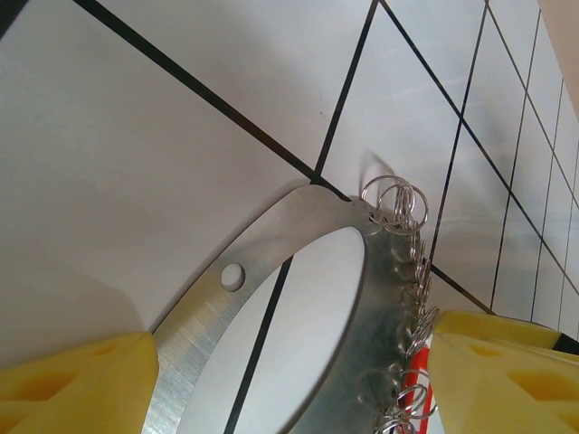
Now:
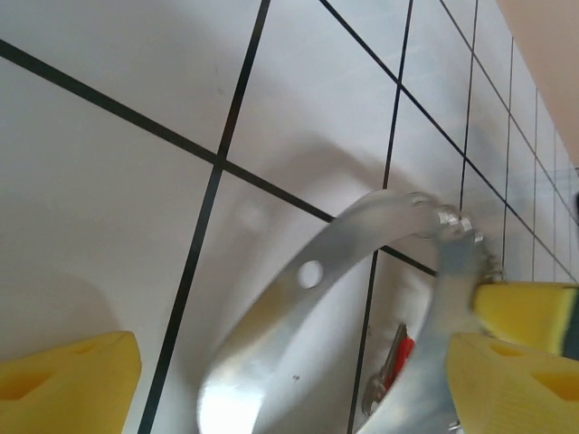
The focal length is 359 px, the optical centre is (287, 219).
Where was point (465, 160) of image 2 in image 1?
[510, 194]
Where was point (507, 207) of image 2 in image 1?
[542, 243]
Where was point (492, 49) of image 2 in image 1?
[543, 89]
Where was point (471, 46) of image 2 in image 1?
[525, 85]
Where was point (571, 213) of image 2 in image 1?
out of view
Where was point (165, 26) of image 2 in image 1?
[290, 56]
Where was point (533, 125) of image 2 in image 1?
[573, 165]
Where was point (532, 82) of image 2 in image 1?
[576, 124]
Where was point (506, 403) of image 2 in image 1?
on the gripper
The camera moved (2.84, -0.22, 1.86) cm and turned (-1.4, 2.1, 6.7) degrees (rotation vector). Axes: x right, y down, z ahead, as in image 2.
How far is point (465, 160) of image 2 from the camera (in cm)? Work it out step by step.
Match in image 1: (510, 194)
Lens distortion: small
Corrected for the turn = (510, 194) rotated by (1.4, -2.1, -6.7) degrees = (488, 161)
Shift in x = 488 - 465 = 23 px
Pixels from centre = 488 - 287 = 201 px
Depth = (focal length * move right - pixels from centre * move ahead) / shift = (359 * 2.84 - 201 * 1.86) / 23 = (1019.56 - 373.86) / 23 = 645.7 / 23 = 28.1 cm
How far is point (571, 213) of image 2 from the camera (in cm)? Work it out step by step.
Match in image 1: out of view, so can't triangulate
Depth ~ 56.3 cm
